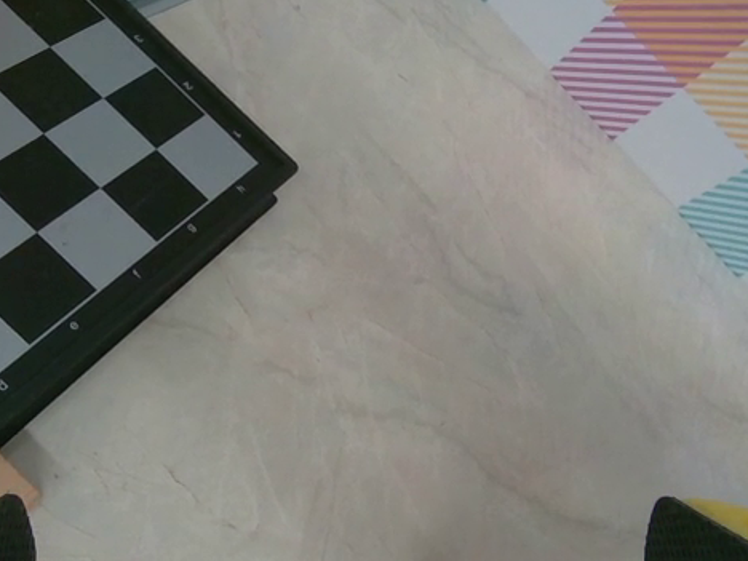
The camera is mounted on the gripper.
With the gripper as reference, the checkerboard at <8, 198> sits to the left.
The gripper's remaining advance to be level with the checkerboard at <8, 198> is 0.219 m.
